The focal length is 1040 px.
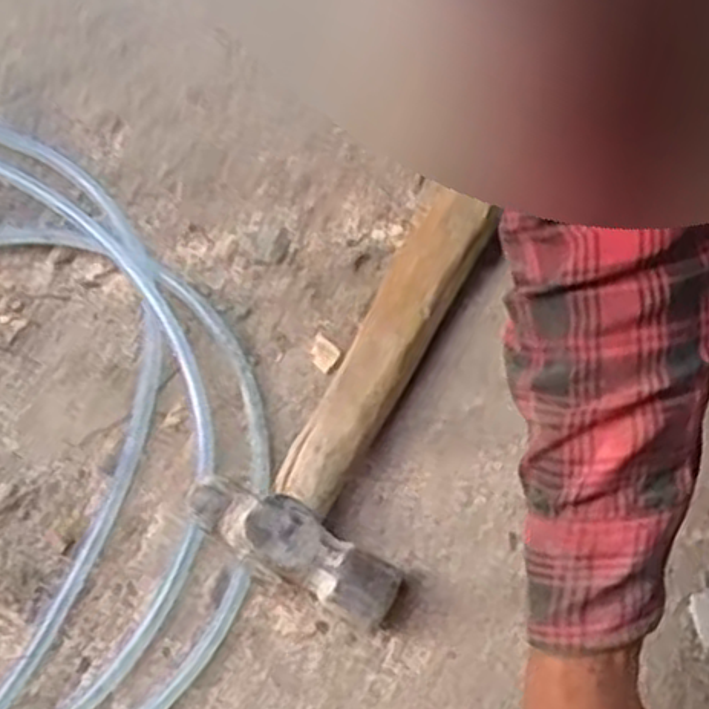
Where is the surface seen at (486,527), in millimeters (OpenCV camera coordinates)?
(68, 89, 537)

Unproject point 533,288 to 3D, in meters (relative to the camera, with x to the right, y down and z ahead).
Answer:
(0.072, -0.026, 0.412)

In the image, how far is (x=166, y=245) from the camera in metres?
0.65

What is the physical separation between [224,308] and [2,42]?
234 millimetres

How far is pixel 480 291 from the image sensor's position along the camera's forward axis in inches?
23.66

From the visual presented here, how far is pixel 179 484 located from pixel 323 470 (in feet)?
0.28

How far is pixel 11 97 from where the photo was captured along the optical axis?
658 mm

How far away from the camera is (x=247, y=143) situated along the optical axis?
65.3 centimetres

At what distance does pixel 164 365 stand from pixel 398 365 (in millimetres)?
133

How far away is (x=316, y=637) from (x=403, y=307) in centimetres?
17.8

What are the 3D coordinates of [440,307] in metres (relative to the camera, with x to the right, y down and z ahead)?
(0.048, -0.027, 0.579)

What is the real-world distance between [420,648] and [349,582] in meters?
0.05

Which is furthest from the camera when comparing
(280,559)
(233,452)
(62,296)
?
(62,296)

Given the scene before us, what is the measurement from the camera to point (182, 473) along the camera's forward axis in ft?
1.83

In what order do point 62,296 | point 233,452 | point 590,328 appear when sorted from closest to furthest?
point 590,328
point 233,452
point 62,296

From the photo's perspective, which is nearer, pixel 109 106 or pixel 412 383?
pixel 412 383

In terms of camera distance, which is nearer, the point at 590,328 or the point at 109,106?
the point at 590,328

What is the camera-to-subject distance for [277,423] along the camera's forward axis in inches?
22.26

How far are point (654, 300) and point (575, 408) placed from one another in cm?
5.1

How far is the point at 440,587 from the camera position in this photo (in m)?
0.53

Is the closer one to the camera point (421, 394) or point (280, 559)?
point (280, 559)

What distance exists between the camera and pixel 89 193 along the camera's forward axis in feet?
2.13

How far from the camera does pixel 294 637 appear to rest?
0.52m
